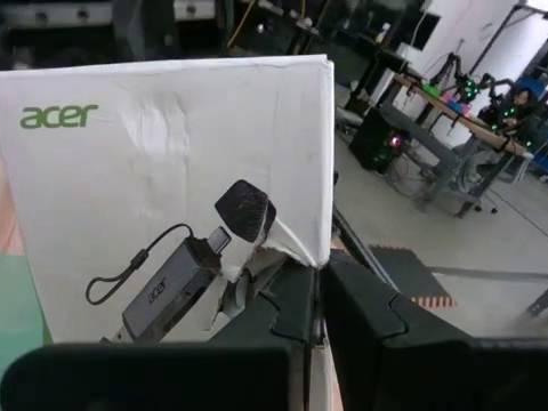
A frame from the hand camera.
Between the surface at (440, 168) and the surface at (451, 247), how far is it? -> My estimate is 76.5 cm.
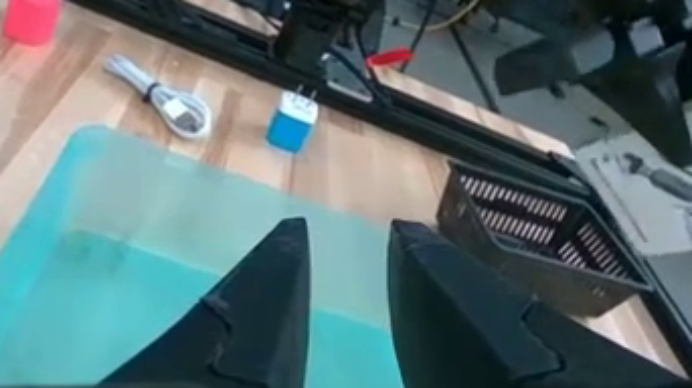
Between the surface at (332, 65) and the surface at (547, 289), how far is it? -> My estimate is 30.9 cm.
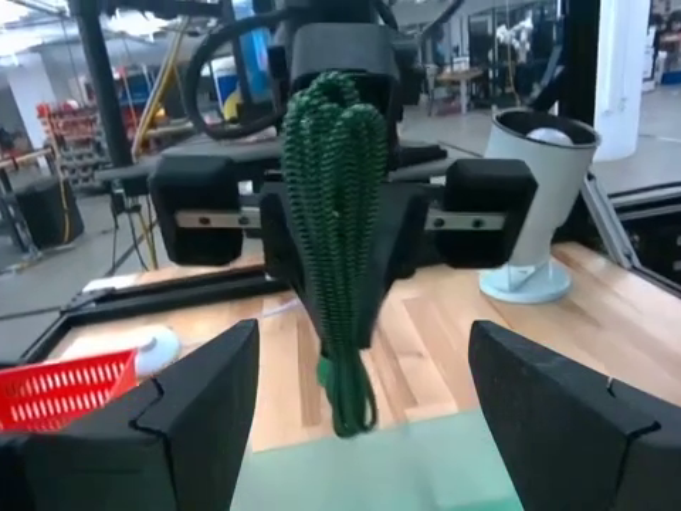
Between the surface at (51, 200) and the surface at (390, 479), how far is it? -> My estimate is 411.6 cm.
